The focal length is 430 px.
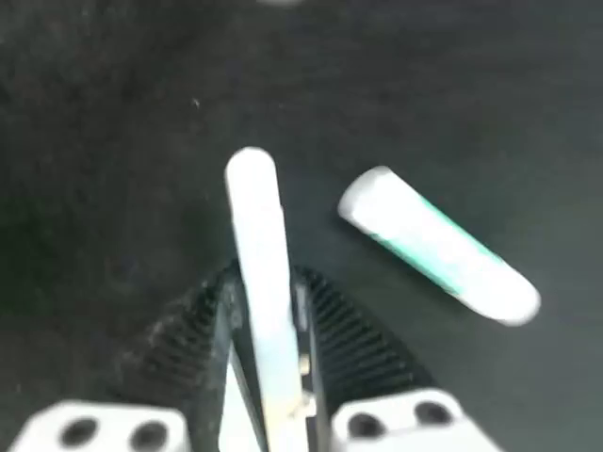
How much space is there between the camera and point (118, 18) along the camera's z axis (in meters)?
0.139

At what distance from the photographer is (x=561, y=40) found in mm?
163

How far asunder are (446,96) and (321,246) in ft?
0.249

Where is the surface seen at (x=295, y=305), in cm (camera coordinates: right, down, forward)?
(0.0, 2.5, 12.7)

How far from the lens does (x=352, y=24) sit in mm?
149

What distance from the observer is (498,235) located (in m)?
0.190

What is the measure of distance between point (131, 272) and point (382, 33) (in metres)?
0.130

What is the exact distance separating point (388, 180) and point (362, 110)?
0.099 ft

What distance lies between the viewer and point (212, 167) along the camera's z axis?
6.30 inches

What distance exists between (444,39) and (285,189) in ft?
0.261

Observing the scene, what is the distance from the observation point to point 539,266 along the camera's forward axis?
0.200 metres

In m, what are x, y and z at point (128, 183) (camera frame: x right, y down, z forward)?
(-0.061, -0.013, 0.157)

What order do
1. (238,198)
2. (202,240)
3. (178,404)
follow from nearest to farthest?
(178,404) → (238,198) → (202,240)

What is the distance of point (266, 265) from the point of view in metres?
0.121

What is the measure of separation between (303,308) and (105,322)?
0.094m

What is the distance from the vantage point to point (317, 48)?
0.150 m

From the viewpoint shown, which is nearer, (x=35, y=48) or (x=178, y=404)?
(x=178, y=404)

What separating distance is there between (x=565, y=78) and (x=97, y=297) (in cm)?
20.4

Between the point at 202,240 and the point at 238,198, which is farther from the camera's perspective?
the point at 202,240

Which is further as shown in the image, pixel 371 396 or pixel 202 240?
pixel 202 240

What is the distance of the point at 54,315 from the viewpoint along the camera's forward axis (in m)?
0.168

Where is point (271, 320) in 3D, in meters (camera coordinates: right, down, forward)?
(-0.007, 0.030, 0.126)

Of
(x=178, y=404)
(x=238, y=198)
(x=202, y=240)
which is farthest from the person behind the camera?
(x=202, y=240)
